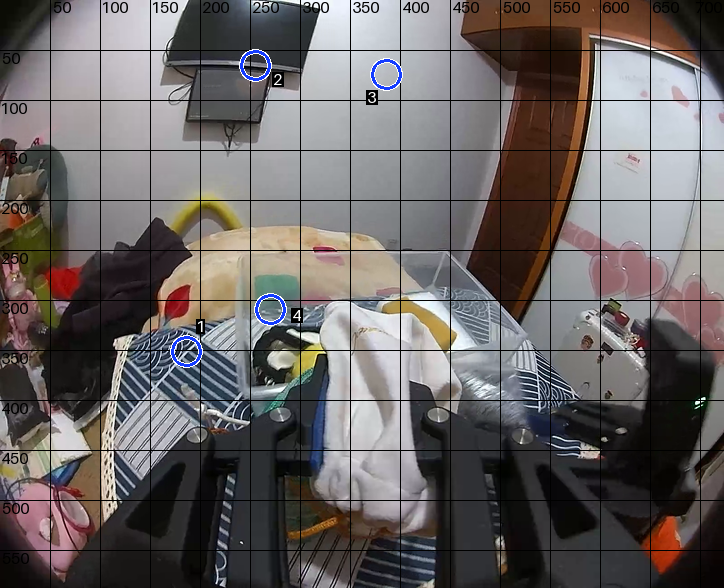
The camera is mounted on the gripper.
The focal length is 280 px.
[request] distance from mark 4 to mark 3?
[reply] Somewhere around 1702 mm.
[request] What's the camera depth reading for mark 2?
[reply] That's 953 mm.
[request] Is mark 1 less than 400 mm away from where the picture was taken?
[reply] yes
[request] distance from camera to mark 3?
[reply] 1316 mm or so.
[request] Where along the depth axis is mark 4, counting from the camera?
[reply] Somewhere near 308 mm.
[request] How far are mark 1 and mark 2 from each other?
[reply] I'd say 1421 mm.
